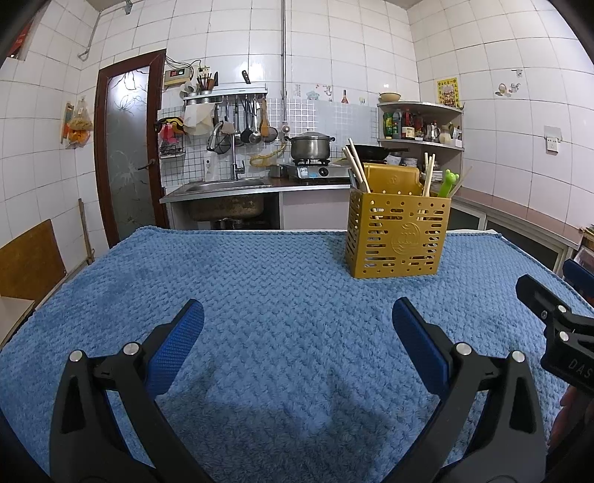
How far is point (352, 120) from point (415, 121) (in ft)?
1.817

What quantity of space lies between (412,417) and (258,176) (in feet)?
5.322

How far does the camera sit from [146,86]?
1.184 m

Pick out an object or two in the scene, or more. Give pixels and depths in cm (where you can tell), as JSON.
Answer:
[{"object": "steel sink", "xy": [226, 187]}, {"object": "thick blue waffle-knit blanket", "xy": [281, 297], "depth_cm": 29.3}, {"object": "brown-framed frosted glass door", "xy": [128, 148]}]

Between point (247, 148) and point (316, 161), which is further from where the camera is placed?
point (247, 148)

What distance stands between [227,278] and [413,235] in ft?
0.937

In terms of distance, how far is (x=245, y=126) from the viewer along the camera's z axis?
54.93 inches

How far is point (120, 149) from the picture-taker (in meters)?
1.307

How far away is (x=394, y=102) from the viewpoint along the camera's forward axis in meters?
1.483

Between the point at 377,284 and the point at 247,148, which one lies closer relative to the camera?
the point at 377,284

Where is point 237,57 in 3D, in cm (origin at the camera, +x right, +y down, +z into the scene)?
(-43.9, -132.9, 128.0)

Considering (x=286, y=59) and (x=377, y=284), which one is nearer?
(x=377, y=284)

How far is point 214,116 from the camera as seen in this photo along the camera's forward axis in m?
1.380

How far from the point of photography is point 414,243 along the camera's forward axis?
313 millimetres

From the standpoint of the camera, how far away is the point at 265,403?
0.149 metres

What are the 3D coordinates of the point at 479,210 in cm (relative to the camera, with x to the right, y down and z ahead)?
(91.6, -12.9, 87.7)

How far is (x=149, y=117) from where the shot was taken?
1.277m

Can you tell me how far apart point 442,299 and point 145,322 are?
1.290ft
